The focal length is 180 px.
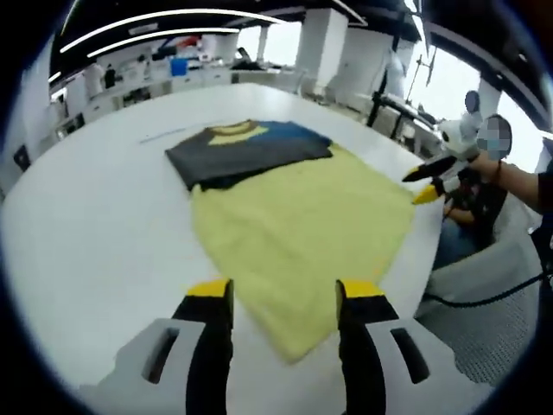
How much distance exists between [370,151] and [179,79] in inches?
82.51

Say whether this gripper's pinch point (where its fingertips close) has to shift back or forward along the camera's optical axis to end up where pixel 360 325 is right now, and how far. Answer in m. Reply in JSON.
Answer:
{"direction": "back", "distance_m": 0.063}

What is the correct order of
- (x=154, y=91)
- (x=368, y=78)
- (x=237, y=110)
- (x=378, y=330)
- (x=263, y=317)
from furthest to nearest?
(x=368, y=78)
(x=154, y=91)
(x=237, y=110)
(x=263, y=317)
(x=378, y=330)

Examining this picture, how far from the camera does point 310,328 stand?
0.138 meters

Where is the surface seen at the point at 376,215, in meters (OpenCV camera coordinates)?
(0.140, 0.010, 0.257)

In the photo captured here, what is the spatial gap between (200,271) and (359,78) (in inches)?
191.82

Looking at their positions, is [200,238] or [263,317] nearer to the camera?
[263,317]

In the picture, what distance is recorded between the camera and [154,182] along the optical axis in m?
0.236

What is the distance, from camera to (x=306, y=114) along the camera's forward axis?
0.576m

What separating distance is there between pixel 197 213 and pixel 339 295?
178 mm

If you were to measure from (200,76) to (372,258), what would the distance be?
7.704ft

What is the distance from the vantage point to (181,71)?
1436mm

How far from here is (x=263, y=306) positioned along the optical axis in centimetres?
14.8

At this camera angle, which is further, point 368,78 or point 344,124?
point 368,78

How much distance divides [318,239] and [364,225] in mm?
78

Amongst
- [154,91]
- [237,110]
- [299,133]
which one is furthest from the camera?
[154,91]

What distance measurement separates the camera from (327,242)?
0.210 meters

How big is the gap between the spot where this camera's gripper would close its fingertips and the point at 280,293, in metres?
0.044

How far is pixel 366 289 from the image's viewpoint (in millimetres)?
90

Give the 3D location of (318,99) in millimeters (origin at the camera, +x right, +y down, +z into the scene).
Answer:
(627, -1968, 2913)

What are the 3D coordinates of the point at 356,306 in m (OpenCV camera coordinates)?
(0.035, 0.047, 0.076)

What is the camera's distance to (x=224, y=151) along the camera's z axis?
1.022 feet

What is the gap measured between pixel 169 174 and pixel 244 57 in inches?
149.21

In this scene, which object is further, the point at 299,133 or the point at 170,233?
the point at 299,133

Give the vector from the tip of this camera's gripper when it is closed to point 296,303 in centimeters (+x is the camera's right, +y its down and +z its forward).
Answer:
(1.5, 3.5, 3.0)

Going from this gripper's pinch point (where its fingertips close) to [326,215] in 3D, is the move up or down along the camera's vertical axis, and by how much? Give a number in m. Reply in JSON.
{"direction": "up", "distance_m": 0.042}

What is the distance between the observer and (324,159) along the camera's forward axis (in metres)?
0.349
